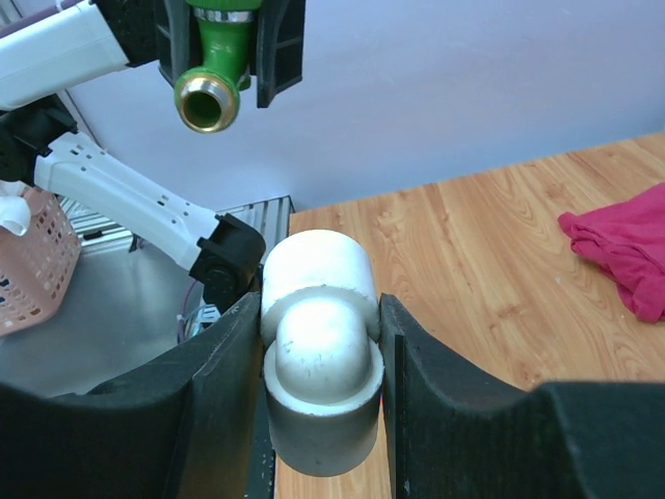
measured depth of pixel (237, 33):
22 centimeters
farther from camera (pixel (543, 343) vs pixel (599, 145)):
Pixel (599, 145)
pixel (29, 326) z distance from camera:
71 centimeters
